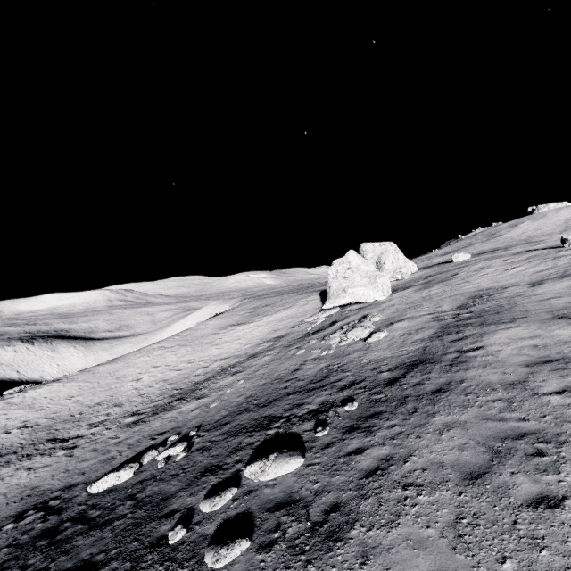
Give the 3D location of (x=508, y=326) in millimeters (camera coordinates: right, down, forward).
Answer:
(9999, 1856, 12773)

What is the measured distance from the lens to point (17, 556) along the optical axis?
9.71 meters

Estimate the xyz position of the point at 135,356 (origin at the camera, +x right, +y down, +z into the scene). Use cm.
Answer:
(-2268, 1070, 4306)

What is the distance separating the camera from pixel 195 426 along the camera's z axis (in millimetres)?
15922

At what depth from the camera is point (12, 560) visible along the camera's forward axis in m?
9.57

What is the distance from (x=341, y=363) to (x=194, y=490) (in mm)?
9331

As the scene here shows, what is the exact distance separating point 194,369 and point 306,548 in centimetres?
2790

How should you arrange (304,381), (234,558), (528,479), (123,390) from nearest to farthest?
(528,479) → (234,558) → (304,381) → (123,390)

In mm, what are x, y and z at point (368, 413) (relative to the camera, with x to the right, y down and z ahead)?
(2945, 4519, 10078)

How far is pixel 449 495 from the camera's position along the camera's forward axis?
5773 mm

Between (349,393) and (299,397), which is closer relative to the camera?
(349,393)

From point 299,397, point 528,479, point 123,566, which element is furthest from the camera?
point 299,397

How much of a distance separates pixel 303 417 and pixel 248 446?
241cm

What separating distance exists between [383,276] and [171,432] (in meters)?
24.1

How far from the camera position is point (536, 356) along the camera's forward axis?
9.85 m

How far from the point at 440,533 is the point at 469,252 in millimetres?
60092

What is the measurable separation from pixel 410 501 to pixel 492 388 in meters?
4.98

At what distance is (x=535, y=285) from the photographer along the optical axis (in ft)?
60.4

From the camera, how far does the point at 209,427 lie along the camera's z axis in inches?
587

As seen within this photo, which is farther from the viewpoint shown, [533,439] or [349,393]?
[349,393]

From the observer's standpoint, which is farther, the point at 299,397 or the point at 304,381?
the point at 304,381

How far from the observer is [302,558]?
5535 mm

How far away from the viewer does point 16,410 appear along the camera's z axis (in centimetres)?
3175
